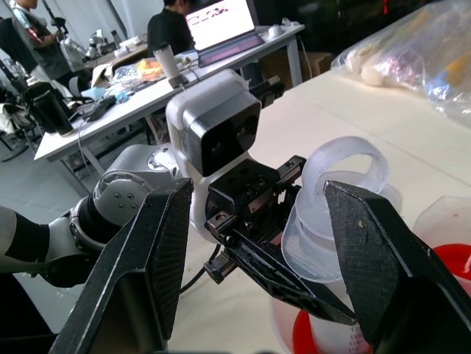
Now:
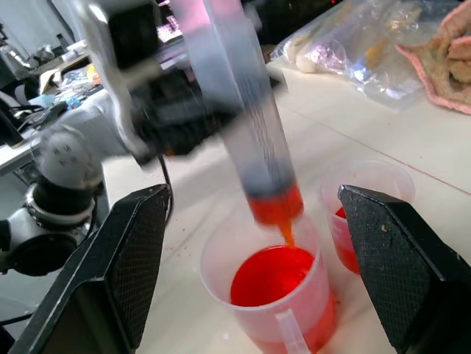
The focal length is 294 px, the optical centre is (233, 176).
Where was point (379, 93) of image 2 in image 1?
[463, 114]
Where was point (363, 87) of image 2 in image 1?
[443, 106]
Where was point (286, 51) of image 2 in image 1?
[350, 60]
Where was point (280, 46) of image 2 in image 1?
[343, 54]
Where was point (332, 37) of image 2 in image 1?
[409, 48]
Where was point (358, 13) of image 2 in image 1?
[440, 23]
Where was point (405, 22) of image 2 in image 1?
out of view
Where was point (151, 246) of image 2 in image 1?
on the gripper
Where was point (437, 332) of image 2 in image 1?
on the gripper
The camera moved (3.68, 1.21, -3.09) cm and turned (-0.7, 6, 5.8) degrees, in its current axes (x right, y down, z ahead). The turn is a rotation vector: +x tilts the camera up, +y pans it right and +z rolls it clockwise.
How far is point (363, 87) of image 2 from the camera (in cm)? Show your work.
In image 1: (443, 106)
Lens distortion: small
Without the rotation = (443, 106) rotated by (0.7, -6, -5.8) degrees = (393, 89)
Shift in x = 393 - 363 = 30 px
Pixels from centre = 393 - 233 = 160 px
Depth = (focal length * move right - pixels from centre * move ahead) / shift = (294 * 3.68 - 160 * (-3.09)) / 30 = (1081.92 - (-494.4)) / 30 = 1576.32 / 30 = 52.5 cm
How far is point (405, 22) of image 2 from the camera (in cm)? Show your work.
In image 1: out of view, so can't triangulate
Depth: about 58.0 cm
